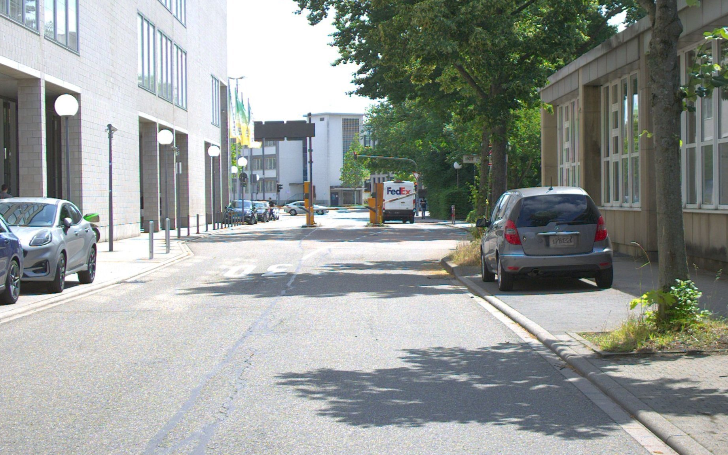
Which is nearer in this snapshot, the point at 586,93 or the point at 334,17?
the point at 586,93

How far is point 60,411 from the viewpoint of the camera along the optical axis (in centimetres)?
973

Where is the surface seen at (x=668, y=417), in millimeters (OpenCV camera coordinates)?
(2060, 1277, 9190)

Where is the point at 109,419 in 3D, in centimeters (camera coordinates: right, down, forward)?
(-175, 131, 931)

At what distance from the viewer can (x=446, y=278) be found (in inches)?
1013

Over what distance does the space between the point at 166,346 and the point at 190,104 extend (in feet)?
173

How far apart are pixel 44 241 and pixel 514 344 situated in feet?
33.7

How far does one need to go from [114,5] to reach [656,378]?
1495 inches

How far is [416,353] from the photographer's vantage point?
42.9ft

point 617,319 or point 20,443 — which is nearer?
point 20,443

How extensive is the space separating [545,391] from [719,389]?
1.32 meters

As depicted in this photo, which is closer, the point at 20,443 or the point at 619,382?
the point at 20,443

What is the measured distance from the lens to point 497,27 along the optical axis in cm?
2528

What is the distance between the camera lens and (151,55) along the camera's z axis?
5506cm

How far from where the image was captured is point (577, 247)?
20.5m

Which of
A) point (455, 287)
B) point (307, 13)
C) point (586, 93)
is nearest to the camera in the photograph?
point (455, 287)

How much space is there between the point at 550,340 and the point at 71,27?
1108 inches

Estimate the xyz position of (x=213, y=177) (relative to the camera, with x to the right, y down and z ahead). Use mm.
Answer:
(-8307, -2742, 74485)

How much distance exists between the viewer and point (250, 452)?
8072 millimetres

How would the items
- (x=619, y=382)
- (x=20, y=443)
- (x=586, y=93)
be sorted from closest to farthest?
(x=20, y=443) < (x=619, y=382) < (x=586, y=93)

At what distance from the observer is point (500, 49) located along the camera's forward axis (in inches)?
990

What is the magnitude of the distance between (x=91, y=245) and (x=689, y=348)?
1353 cm

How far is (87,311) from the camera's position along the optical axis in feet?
61.0
